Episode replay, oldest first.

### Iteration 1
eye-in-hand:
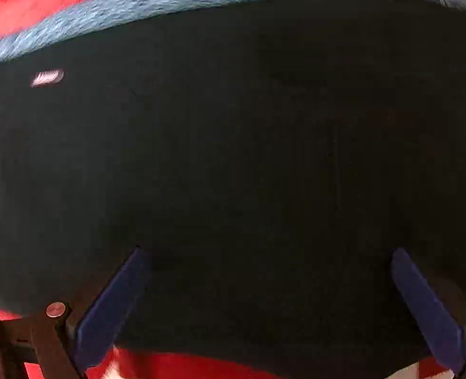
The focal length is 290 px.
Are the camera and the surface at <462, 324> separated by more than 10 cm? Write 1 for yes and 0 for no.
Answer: 0

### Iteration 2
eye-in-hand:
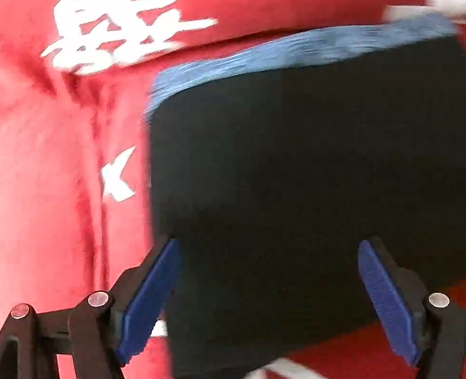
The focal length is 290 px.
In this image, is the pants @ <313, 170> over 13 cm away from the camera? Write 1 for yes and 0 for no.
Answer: 1
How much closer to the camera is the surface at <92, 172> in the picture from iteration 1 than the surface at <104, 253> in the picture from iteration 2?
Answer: 11.9 cm
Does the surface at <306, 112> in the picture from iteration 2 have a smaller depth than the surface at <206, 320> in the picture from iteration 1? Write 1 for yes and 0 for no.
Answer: 0
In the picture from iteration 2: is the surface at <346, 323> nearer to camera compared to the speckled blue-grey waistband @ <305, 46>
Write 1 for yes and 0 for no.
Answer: 1
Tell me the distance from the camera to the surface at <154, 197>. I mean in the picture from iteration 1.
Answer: About 12.4 cm
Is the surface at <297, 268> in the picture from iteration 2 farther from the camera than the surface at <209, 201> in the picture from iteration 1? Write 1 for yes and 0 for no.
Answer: 1
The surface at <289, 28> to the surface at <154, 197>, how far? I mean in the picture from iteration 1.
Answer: About 9.9 cm
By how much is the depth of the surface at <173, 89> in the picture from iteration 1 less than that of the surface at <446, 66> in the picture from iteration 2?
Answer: 2.8 cm
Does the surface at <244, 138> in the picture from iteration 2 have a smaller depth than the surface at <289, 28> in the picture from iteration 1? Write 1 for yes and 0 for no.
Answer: 0
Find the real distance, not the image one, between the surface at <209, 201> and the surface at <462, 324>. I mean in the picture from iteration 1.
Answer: About 10.2 cm
